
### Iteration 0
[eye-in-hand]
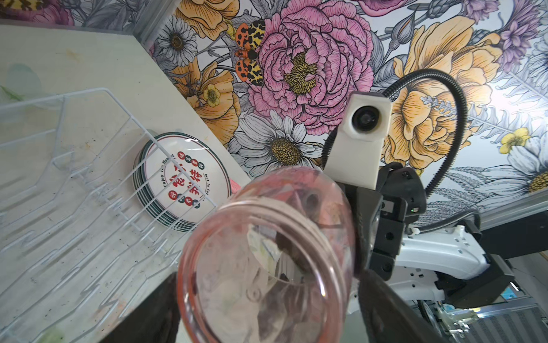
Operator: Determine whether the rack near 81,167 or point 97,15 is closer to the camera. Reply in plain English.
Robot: The rack near 81,167, I think.

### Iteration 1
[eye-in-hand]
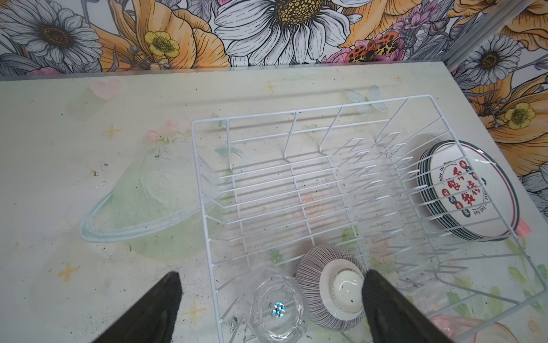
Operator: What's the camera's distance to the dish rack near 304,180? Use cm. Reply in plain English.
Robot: It's roughly 41.2 cm from the lens.
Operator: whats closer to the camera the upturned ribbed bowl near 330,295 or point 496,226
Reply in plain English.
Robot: The upturned ribbed bowl near 330,295 is closer to the camera.

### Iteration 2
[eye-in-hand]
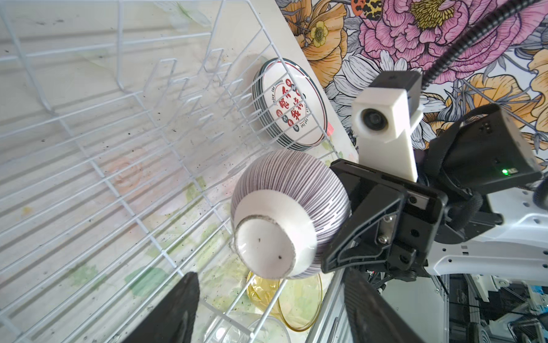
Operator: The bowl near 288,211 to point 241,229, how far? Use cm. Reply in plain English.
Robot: Looks like 3.5 cm.
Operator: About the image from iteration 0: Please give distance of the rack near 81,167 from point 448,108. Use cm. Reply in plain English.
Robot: About 80.5 cm apart.
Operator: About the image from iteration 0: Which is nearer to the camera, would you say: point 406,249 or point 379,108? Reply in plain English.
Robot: Should be point 379,108.
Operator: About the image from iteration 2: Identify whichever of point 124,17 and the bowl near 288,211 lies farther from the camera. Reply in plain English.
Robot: The more distant is point 124,17.
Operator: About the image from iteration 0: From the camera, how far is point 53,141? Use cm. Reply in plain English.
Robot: Estimated at 30.8 cm.
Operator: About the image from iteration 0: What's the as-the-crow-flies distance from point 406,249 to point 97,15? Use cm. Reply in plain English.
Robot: The distance is about 76.8 cm.
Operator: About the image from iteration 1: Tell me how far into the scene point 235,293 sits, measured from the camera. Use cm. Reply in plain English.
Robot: About 32.3 cm.
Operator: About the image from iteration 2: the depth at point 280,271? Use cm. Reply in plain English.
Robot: Close to 14.1 cm.
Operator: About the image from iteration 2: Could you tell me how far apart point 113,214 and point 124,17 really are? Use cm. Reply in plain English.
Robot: About 27.7 cm, straight-line.
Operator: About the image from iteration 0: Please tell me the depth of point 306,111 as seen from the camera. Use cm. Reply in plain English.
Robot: Depth: 61.7 cm.
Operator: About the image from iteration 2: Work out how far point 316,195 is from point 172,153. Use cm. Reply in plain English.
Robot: My estimate is 24.7 cm.
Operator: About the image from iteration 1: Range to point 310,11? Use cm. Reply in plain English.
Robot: The camera is 42.7 cm from point 310,11.
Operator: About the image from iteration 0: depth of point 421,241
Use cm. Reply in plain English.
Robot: Point 421,241 sits about 32.4 cm away.
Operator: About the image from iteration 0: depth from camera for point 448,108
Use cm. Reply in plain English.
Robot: Around 54.2 cm.
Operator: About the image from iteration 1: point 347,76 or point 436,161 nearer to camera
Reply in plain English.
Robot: Pretty sure it's point 436,161.
